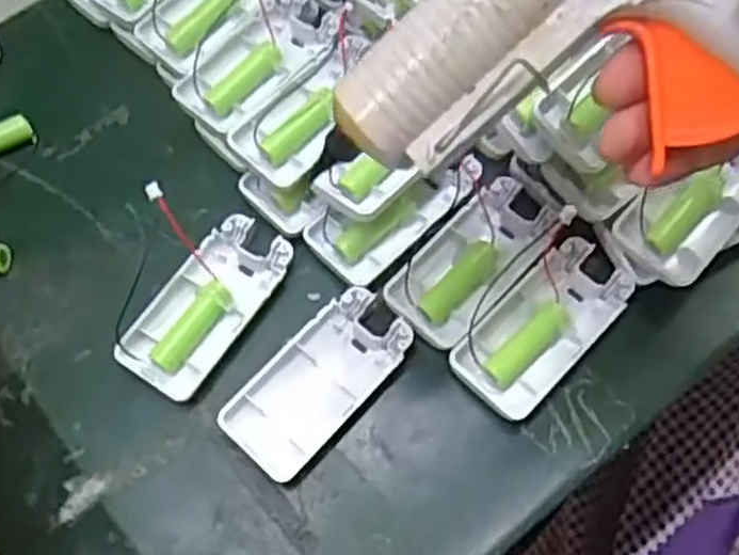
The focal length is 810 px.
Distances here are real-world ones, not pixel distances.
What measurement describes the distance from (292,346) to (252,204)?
3.32 inches

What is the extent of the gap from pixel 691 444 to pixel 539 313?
0.871ft

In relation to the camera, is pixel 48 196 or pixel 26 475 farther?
pixel 48 196

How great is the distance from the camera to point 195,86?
0.435 m

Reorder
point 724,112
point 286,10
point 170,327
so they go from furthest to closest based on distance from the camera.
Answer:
point 286,10
point 170,327
point 724,112

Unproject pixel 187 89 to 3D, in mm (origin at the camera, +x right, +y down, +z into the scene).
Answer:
(-97, -100, 434)

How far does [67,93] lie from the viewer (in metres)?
0.465

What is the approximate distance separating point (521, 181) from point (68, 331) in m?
0.242

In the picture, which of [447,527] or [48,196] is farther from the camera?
[48,196]

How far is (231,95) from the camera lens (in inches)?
17.25

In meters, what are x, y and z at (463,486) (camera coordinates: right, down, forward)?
(0.043, 0.096, 0.374)

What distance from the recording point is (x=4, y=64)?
473mm

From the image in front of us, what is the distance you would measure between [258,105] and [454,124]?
7.21 inches

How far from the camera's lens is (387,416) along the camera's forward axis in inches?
15.25

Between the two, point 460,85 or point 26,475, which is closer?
point 460,85

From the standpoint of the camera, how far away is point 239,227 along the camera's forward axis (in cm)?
41.7

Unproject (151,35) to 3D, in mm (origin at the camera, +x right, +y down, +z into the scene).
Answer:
(-119, -132, 443)

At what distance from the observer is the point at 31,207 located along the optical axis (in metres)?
0.436

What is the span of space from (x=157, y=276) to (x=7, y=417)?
0.097 meters

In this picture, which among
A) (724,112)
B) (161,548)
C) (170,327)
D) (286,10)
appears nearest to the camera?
(724,112)

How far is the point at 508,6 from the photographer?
0.255m

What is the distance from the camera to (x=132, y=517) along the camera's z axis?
0.368 meters
